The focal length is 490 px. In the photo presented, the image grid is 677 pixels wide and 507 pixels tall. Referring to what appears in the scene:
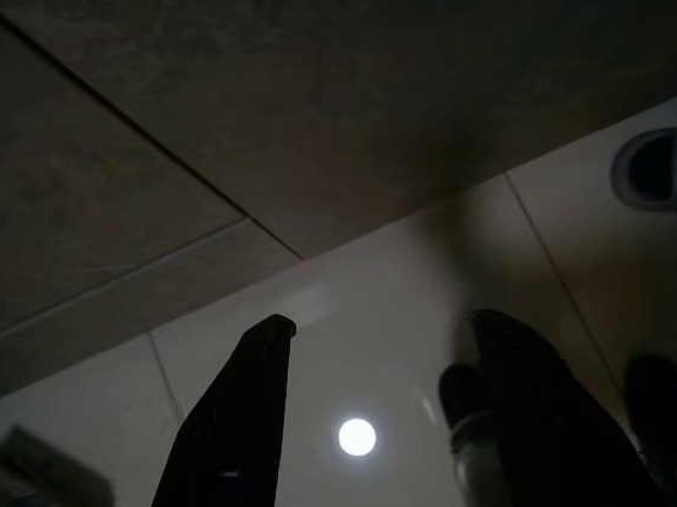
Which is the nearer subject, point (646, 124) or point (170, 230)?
point (170, 230)

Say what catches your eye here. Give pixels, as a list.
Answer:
- pale floor tiles (343, 337)

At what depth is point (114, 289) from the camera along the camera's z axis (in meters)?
0.454

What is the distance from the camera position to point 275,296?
70.4 cm

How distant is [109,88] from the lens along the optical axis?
19.5cm

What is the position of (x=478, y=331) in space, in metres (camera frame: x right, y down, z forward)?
(0.030, 0.016, 0.102)

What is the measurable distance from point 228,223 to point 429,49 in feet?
0.718

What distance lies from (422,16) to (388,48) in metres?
0.023

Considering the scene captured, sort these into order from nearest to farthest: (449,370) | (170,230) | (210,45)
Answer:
(210,45) → (170,230) → (449,370)

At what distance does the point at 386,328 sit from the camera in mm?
675

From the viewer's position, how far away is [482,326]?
0.100m

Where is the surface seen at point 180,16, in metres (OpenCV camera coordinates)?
(-0.057, -0.086, 0.174)

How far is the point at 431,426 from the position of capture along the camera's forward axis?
0.656 meters

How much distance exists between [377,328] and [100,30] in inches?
22.01

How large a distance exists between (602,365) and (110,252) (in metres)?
0.606

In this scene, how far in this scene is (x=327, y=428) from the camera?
67.5cm

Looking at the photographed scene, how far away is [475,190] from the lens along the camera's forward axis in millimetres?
674

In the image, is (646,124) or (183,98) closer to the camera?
(183,98)
